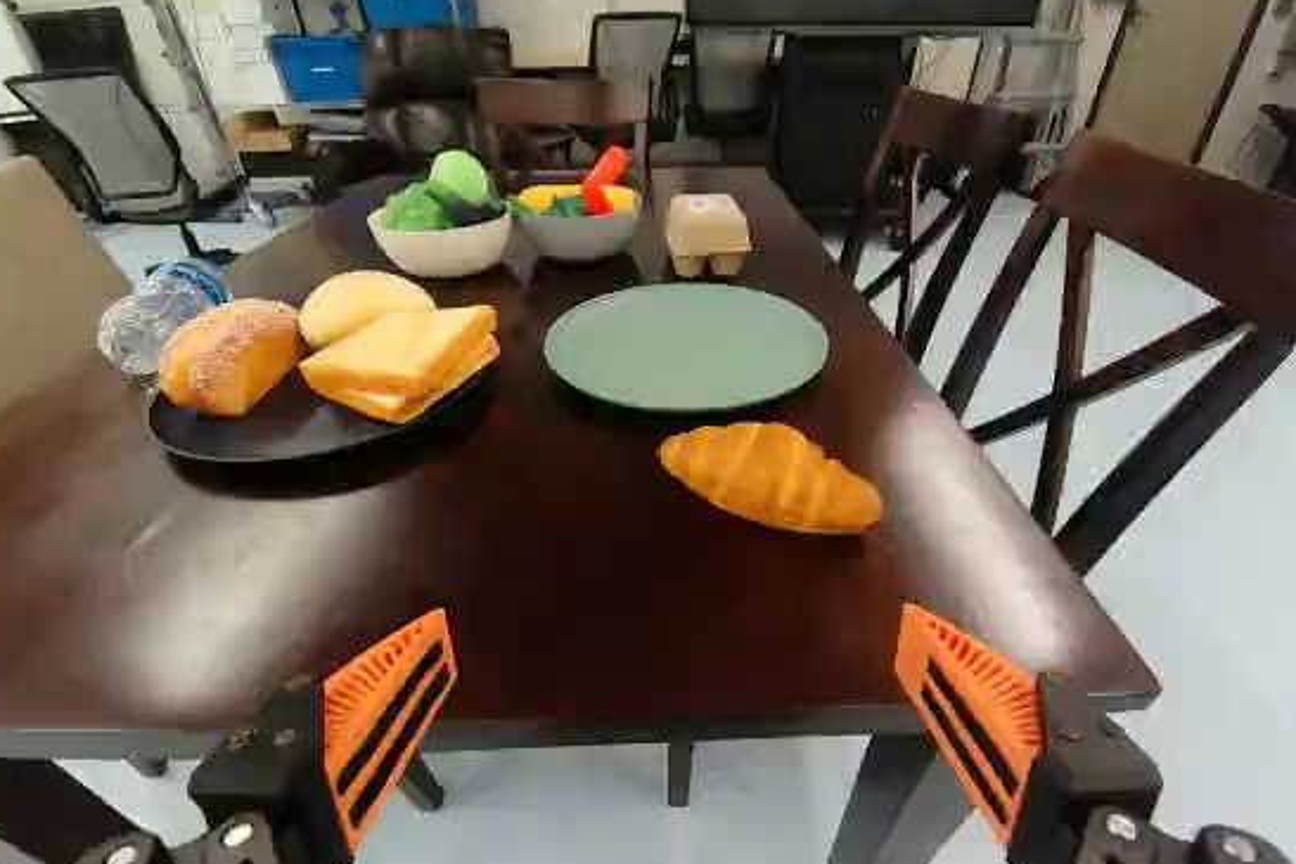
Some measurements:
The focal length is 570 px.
(1) If the image is covered over from the top downward, is the croissant hidden before the bottle at (138, 323)?
Solution: No
(2) Sweeping your eyes across the image from right to left, which do you reach first, the croissant or the bottle at (138, 323)?
Solution: The croissant
(3) In a photo editor, should I drag the bottle at (138, 323) left or right to bring it horizontally closer to the croissant?
Solution: Right
